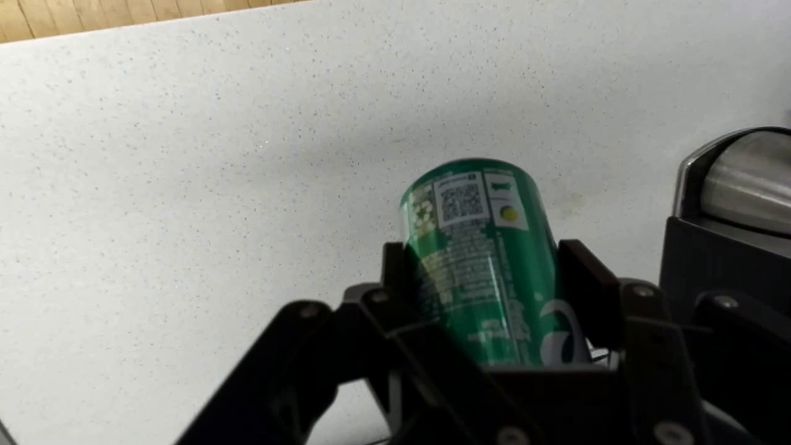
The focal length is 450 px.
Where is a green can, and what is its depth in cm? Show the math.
Position in the image: (482, 251)
Edges: (416, 293), (555, 250)
Size in pixels = sqrt((555 - 416)**2 + (293 - 250)**2) = 145 px
Physical size ~ 4.9 cm
Depth = focal length * physical size / size in pixels = 450 * 4.9 / 145 = 15.2 cm
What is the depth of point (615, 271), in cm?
68.3
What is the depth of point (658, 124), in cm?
60.6
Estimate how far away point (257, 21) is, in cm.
45.1
